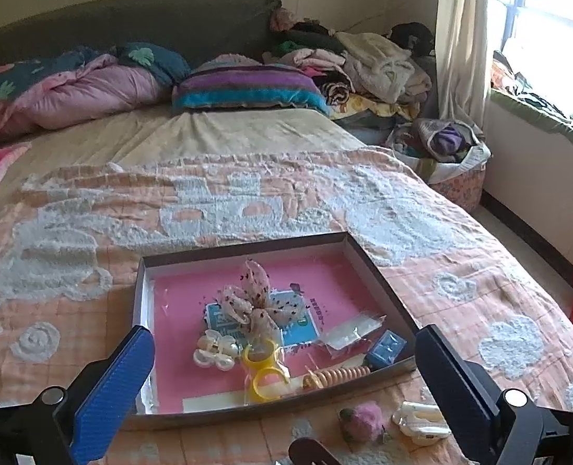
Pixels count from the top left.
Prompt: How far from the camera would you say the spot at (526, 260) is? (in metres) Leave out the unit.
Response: 1.340

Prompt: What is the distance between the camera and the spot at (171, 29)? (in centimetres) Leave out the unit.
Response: 156.4

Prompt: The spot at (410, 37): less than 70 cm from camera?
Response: no

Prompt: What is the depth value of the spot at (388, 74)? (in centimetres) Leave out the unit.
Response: 156.9

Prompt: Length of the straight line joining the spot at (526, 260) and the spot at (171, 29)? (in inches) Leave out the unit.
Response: 93.8

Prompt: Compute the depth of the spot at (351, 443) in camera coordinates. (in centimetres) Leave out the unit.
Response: 25.7

